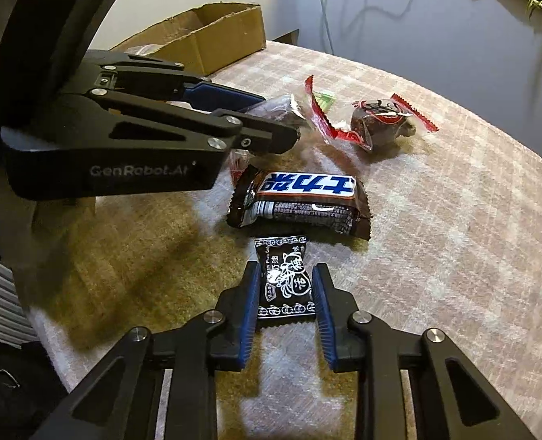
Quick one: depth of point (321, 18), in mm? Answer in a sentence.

The distance between the camera and point (321, 18) comes out to 539 mm.

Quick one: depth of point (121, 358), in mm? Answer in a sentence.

The distance between the camera and point (121, 358) comes out to 56 mm.

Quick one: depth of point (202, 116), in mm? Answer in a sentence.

The distance between the camera and point (202, 116) comes out to 93 mm.

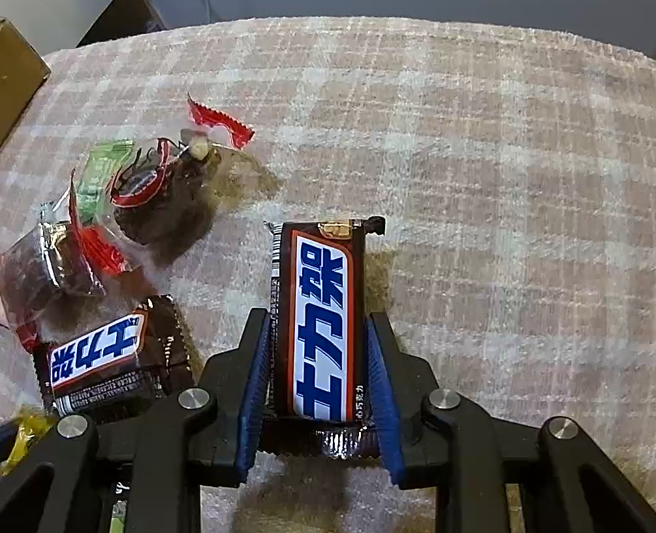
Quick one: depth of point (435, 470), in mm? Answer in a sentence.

The distance between the camera and point (435, 470) comes out to 69 mm.

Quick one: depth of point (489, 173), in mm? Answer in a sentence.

The distance between the camera and point (489, 173) comes out to 146 mm.

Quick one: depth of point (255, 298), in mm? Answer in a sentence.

The distance between the camera and point (255, 298) comes out to 148 mm.

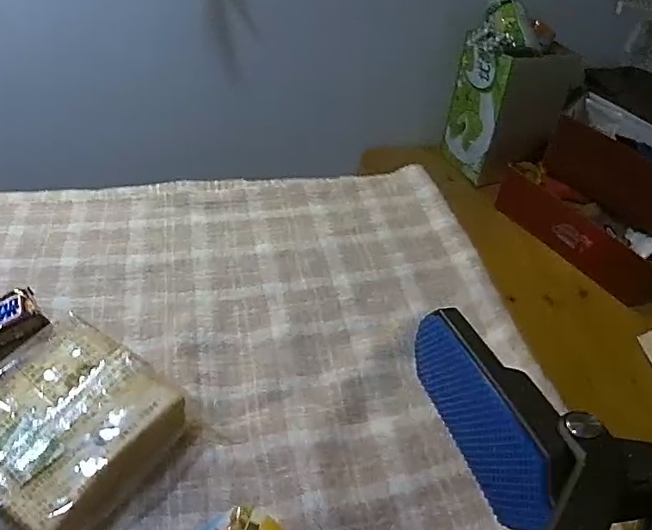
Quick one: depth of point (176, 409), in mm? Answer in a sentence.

The distance between the camera and point (176, 409) comes out to 248 mm.

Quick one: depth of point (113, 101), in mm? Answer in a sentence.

The distance between the camera and point (113, 101) comes out to 746 mm.

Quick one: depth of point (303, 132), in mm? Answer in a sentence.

The distance between the camera and point (303, 132) comes out to 887 mm.

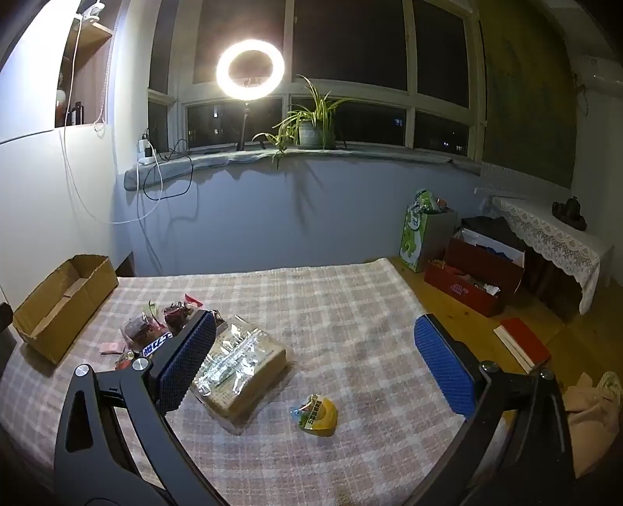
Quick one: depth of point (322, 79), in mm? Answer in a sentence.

The distance between the camera and point (322, 79) comes out to 1291 mm.

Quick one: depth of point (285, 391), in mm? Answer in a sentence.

The distance between the camera and point (285, 391) comes out to 225 mm.

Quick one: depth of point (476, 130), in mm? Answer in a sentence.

The distance between the camera and point (476, 130) comes out to 1547 mm.

